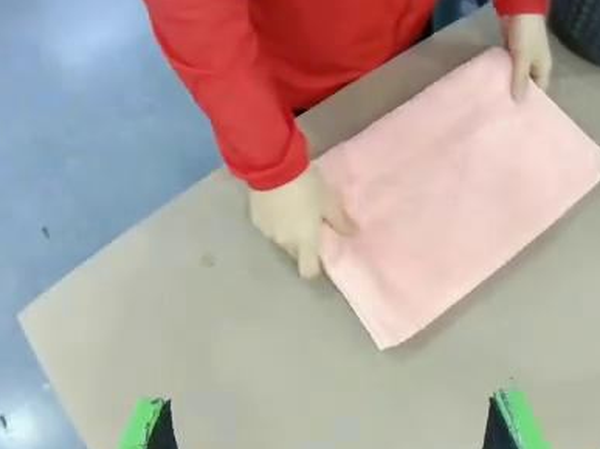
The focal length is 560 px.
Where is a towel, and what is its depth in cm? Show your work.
Position in the image: (459, 189)
Edge pixels: (386, 114), (503, 263)
Size in pixels = sqrt((503 - 386)^2 + (263 - 114)^2) = 189 px
Actual size: about 24.7 cm
Depth = focal length * actual size / size in pixels = 560 * 24.7 / 189 = 73.2 cm
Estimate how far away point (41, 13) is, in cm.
202.0
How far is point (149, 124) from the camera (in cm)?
180.4
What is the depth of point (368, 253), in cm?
68.6
